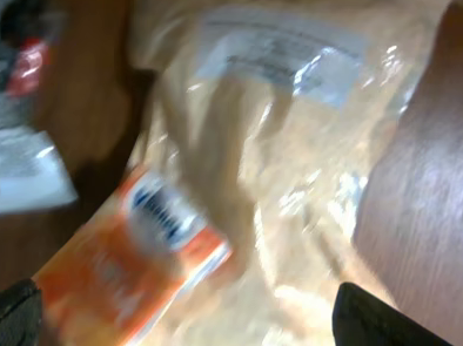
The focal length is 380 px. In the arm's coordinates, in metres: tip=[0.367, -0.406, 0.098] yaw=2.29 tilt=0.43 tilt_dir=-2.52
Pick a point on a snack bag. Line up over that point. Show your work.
Snack bag: pixel (135, 258)
Going straight down, the gripper lands at: (179, 252)
Gap right in the picture ≈ -0.017 m
Gap up in the picture ≈ -0.003 m
Picture right, in the arm's axes = (cos(yaw), sin(yaw)) = (cos(2.29), sin(2.29)) = (-0.659, 0.752)
Picture up, in the arm's axes = (-sin(yaw), cos(yaw)) = (-0.752, -0.659)
Move = gap right × picture right + gap up × picture up = -0.017 × (-0.659, 0.752) + (-0.003) × (-0.752, -0.659) = (0.013, -0.011) m
New position = tip + move = (0.367, -0.406) + (0.013, -0.011) = (0.380, -0.417) m
Length of the move = √(0.013² + (-0.011)²) = 0.017 m
Lined up before moving (within 0.02 m)? 0.017 < 0.02, so yes
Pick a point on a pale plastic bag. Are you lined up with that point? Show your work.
Pale plastic bag: pixel (284, 53)
Going straight down, the gripper lands at: (179, 252)
Gap right in the picture ≈ 0.045 m
Gap up in the picture ≈ 0.084 m
Picture right, in the arm's axes = (cos(yaw), sin(yaw)) = (cos(2.29), sin(2.29)) = (-0.659, 0.752)
Picture up, in the arm's axes = (-sin(yaw), cos(yaw)) = (-0.752, -0.659)
Move = gap right × picture right + gap up × picture up = 0.045 × (-0.659, 0.752) + 0.084 × (-0.752, -0.659) = (-0.093, -0.022) m
New position = tip + move = (0.367, -0.406) + (-0.093, -0.022) = (0.274, -0.428) m
Length of the move = √((-0.093)² + (-0.022)²) = 0.096 m
Lined up (within 0.02 m)? 0.096 ≥ 0.02, so no
